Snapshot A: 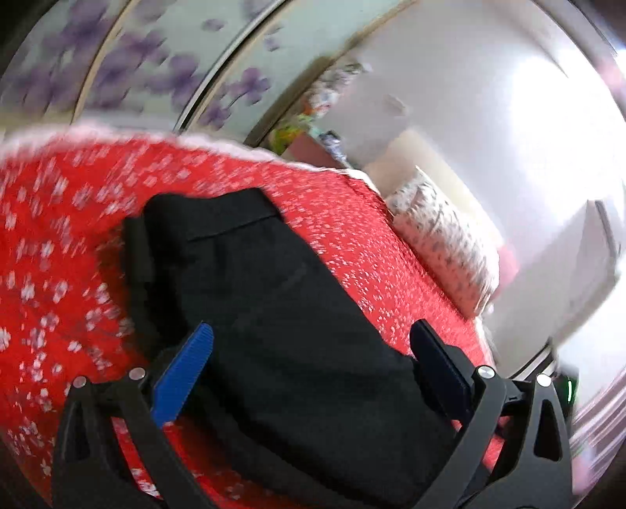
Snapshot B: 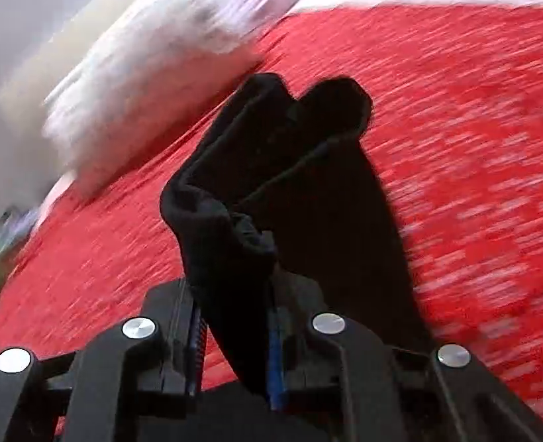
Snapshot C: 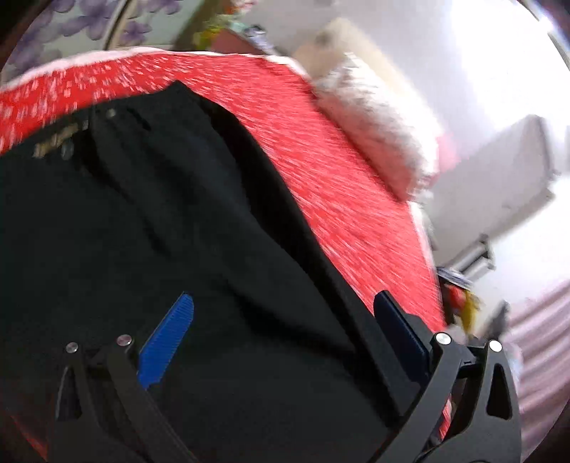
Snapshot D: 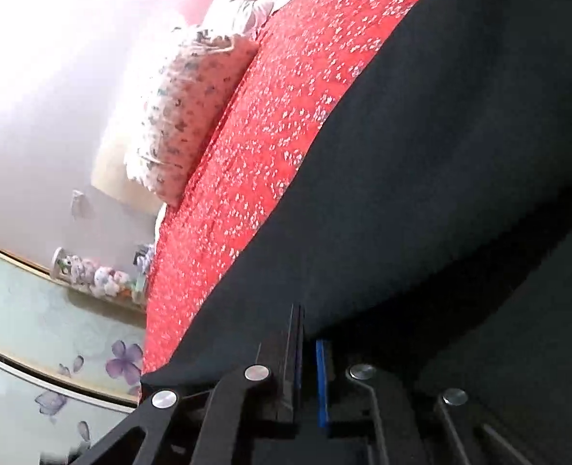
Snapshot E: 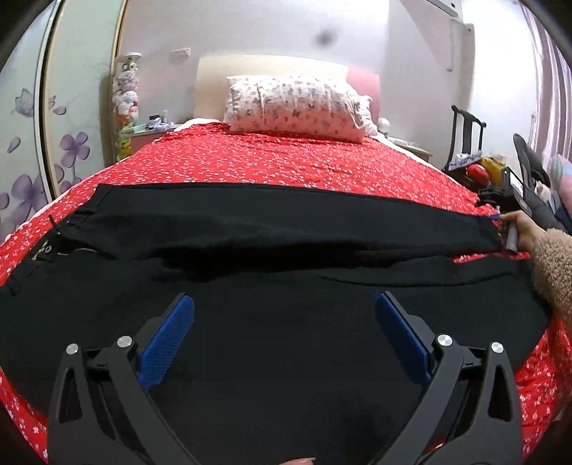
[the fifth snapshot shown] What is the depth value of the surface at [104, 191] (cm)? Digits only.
31.9
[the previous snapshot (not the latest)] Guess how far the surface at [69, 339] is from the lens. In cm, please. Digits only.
155.8
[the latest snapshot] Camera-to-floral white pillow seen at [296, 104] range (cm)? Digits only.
90.6
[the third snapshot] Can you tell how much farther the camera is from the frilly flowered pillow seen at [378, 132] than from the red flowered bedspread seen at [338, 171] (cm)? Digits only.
23.1
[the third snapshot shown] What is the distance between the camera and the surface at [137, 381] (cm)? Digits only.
4.4
